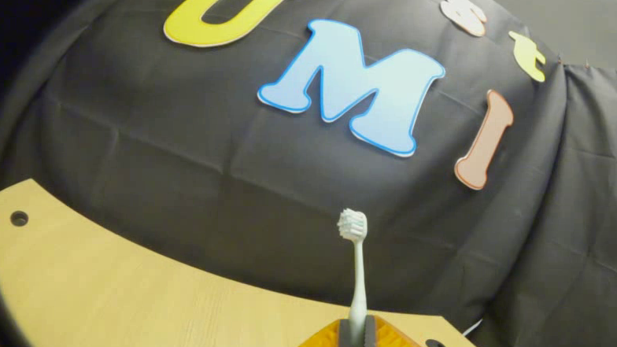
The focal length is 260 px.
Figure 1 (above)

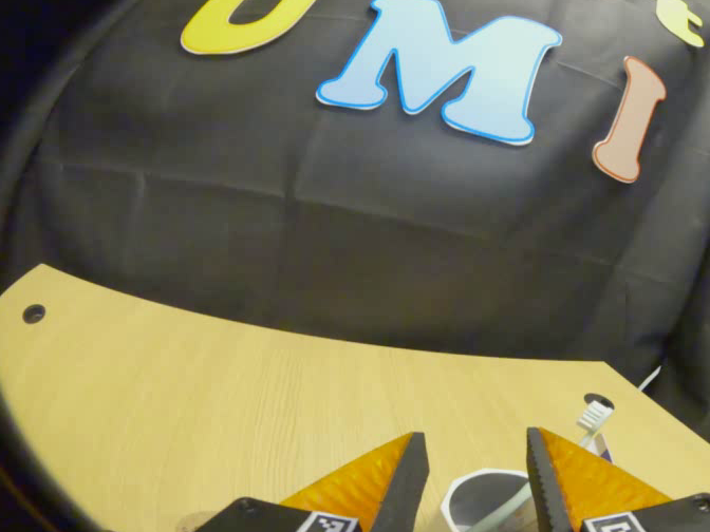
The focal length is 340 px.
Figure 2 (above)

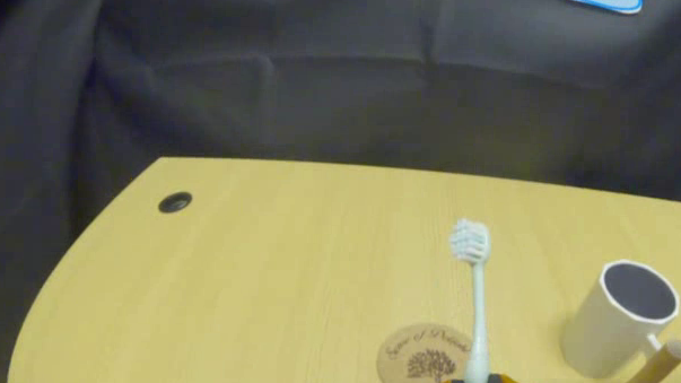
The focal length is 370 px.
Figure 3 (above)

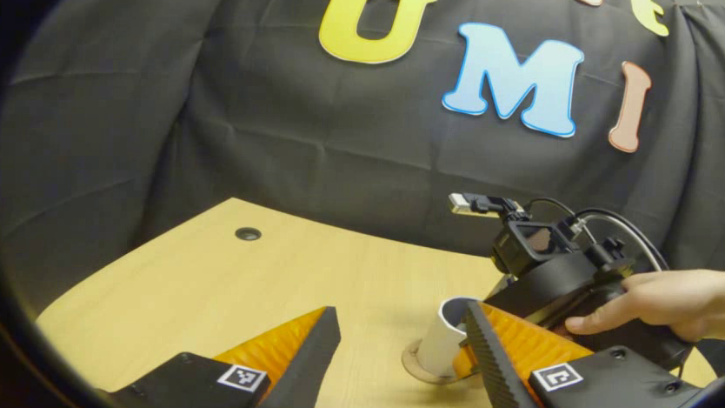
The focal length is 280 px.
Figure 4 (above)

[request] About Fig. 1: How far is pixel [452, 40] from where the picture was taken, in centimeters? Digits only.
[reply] 62.3
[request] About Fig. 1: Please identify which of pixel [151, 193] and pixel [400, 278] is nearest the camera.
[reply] pixel [151, 193]
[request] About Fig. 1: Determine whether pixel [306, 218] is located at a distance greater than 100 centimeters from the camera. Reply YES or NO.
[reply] NO
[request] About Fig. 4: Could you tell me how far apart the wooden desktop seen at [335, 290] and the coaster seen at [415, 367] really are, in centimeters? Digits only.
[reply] 21.2
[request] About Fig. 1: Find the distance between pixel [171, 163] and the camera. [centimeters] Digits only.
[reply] 53.1
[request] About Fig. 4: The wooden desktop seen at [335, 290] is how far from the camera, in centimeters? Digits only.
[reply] 47.3
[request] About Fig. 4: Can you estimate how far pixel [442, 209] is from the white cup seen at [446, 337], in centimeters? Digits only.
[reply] 55.8
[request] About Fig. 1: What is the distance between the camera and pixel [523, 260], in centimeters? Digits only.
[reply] 60.8
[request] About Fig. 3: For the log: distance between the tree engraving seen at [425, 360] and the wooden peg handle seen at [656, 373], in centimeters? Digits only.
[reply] 21.3
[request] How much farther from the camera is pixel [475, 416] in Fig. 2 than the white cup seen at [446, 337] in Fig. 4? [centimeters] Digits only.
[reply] 13.2
